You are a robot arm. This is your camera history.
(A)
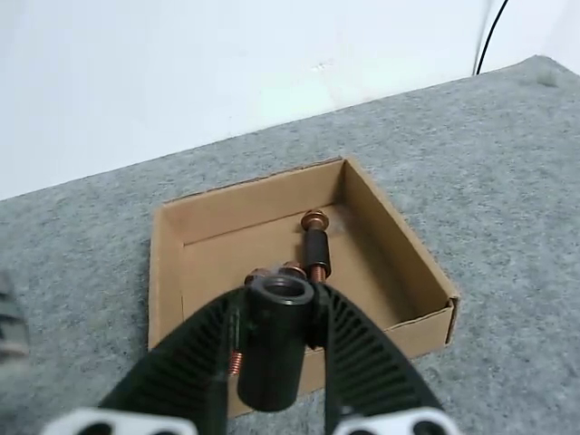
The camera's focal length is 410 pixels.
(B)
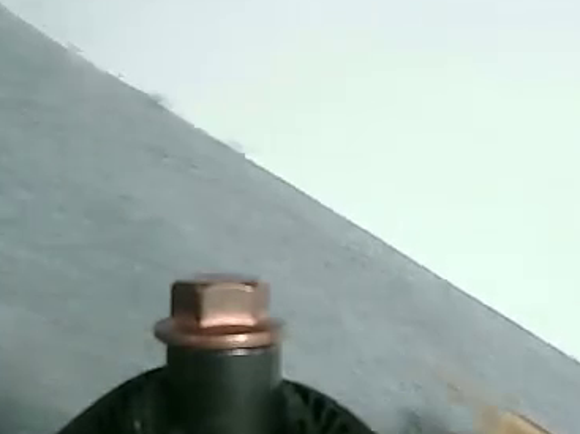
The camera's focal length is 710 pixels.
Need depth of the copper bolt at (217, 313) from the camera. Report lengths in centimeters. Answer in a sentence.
That's 11.2 cm.
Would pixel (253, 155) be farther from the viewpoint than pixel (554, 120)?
Yes.
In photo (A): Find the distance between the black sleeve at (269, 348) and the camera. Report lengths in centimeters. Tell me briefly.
Maybe 11.3 cm.
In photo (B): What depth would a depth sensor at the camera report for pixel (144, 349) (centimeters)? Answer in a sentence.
It's 28.0 cm away.
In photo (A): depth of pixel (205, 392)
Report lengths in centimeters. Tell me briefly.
Roughly 8.0 cm from the viewpoint.
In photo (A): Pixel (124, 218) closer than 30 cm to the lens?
No.
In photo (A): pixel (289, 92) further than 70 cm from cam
No.
